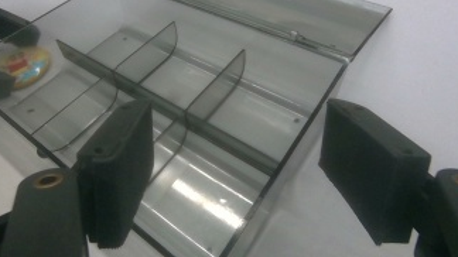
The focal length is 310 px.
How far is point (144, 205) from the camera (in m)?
0.157
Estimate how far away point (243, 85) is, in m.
0.206
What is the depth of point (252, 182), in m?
0.161
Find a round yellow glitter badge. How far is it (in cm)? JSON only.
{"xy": [26, 64], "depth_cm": 20.5}
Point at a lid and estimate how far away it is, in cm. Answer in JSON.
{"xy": [314, 17], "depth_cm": 25.3}
